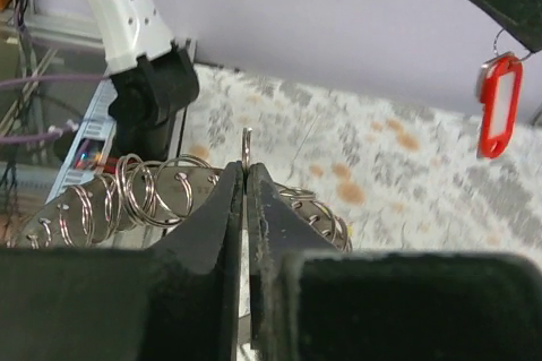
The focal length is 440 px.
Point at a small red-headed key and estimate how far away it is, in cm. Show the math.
Position in the image: (497, 109)
Opposite edges: (490, 159), (504, 53)
Span in the image = sqrt((504 - 490)^2 + (159 - 53)^2) = 107 px
Physical span ≈ 4.9 cm
Distance = focal length * physical span / span in the image = 440 * 4.9 / 107 = 20.1 cm
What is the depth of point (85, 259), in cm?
3.4
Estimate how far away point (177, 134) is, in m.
0.61
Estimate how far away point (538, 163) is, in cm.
75.5
